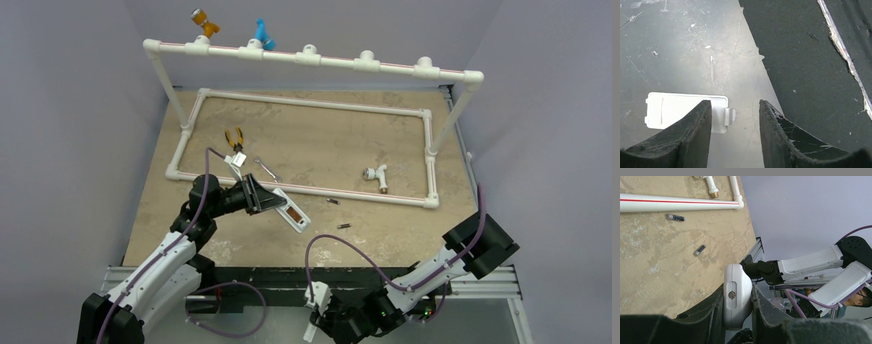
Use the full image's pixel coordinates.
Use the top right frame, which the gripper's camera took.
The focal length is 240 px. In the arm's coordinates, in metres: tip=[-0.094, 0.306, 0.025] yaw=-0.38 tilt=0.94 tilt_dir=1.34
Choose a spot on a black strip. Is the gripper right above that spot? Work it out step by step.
Black strip: at (809, 39)
Going straight down, the gripper lands at: (737, 106)
Gap right in the image ≈ 0.047 m
Gap up in the image ≈ 0.042 m
Image right, in the arm's axes = (cos(yaw), sin(yaw)) = (cos(-0.38), sin(-0.38)) = (0.929, -0.371)
Image up, in the arm's axes = (-sin(yaw), cos(yaw)) = (0.371, 0.929)
Move = gap right × image right + gap up × image up = 0.047 × (0.929, -0.371) + 0.042 × (0.371, 0.929) = (0.059, 0.022) m
Target = tip + move = (-0.094, 0.306) + (0.059, 0.022) = (-0.035, 0.328) m
Distance to move = √(0.059² + 0.022²) = 0.063 m
Lined up (within 0.02 m)? 0.063 ≥ 0.02, so no
